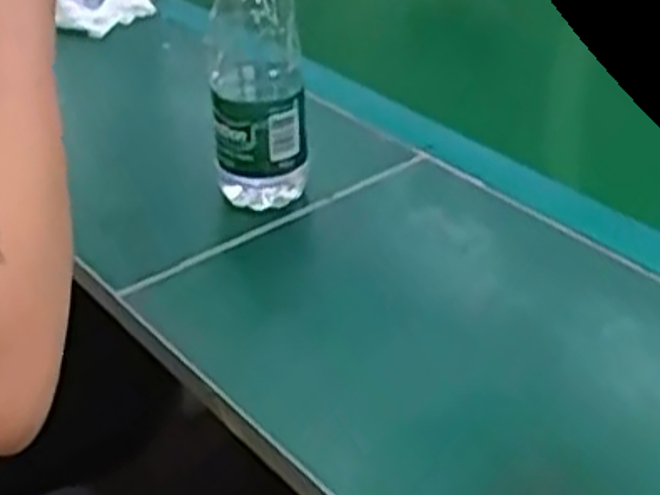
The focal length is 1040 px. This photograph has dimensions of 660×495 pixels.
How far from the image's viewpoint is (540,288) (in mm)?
602

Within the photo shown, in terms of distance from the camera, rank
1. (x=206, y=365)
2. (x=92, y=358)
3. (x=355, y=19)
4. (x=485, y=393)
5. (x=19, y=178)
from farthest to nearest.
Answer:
(x=355, y=19)
(x=92, y=358)
(x=206, y=365)
(x=485, y=393)
(x=19, y=178)

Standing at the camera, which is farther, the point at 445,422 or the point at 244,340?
the point at 244,340

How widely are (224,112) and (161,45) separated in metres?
0.457

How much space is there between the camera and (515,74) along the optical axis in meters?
1.506

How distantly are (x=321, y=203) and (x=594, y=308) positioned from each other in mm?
205

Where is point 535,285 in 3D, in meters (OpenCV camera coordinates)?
(0.117, 0.021, 0.604)

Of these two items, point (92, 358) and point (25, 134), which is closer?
point (25, 134)

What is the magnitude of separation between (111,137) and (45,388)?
72.0cm

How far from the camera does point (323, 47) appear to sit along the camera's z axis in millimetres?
1493

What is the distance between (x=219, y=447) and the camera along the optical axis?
78.1cm

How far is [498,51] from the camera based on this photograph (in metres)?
1.461

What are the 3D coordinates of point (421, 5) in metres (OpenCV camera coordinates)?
(0.122, -0.322, 1.399)

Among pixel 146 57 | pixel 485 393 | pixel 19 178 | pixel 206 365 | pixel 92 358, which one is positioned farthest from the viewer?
pixel 146 57

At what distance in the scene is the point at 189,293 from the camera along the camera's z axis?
2.102ft

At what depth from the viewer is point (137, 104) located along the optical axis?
111.7 cm

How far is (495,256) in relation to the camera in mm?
623

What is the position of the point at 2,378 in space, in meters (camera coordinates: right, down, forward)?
(-0.130, 0.052, 0.408)

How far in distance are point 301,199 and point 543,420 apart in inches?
9.21

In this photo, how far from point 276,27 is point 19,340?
1.083 feet

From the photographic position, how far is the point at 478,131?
152.4cm

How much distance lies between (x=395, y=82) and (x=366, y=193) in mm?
790
